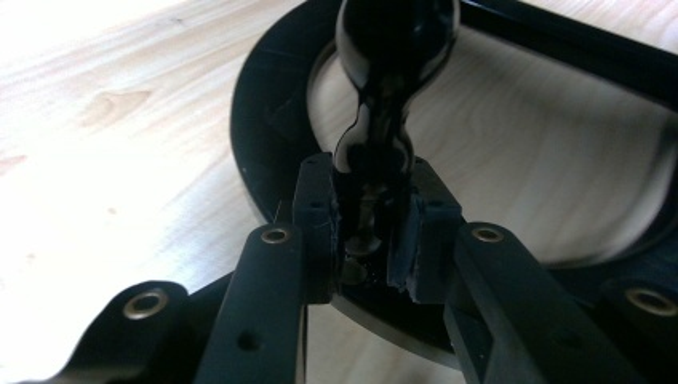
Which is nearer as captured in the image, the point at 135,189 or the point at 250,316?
the point at 250,316

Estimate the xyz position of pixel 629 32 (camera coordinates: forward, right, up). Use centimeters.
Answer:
(24.2, 20.6, 11.2)

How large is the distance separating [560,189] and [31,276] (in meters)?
0.236

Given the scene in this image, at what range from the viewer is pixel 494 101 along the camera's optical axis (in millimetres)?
201

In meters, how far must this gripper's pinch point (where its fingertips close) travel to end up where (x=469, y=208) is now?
0.069

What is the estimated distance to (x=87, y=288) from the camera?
0.136m

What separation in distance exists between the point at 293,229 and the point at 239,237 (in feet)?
0.262

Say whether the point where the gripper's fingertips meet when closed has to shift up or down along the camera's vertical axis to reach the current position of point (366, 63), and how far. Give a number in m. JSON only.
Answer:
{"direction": "up", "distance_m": 0.033}

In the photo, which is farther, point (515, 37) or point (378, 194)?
point (515, 37)

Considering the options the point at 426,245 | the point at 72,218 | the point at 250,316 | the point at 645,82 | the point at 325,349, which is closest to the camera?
the point at 250,316

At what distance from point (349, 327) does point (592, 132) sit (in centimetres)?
17.1

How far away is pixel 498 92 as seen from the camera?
20.5 centimetres

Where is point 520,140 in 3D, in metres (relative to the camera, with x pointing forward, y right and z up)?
(0.185, 0.098, 0.028)

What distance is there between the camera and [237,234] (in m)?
0.150

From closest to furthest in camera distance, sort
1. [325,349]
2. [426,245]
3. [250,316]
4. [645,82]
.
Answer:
[250,316] → [426,245] → [325,349] → [645,82]

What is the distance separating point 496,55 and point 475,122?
6.8 cm

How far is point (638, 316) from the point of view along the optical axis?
56 mm

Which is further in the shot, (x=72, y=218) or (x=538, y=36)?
(x=538, y=36)

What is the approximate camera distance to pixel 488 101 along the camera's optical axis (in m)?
0.200

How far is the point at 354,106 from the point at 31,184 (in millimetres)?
164

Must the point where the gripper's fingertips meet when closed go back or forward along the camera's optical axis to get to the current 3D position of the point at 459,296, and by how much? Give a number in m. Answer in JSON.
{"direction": "back", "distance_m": 0.036}

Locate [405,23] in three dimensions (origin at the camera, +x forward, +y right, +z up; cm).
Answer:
(6.5, 1.3, 3.1)

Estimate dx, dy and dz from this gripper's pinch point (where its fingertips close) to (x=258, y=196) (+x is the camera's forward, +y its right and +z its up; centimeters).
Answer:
(2.9, -4.3, 0.5)

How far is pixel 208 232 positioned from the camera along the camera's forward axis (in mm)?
150

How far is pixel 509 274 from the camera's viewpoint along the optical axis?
6.4 centimetres

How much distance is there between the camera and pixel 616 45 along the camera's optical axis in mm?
208

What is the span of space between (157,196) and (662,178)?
0.811 feet
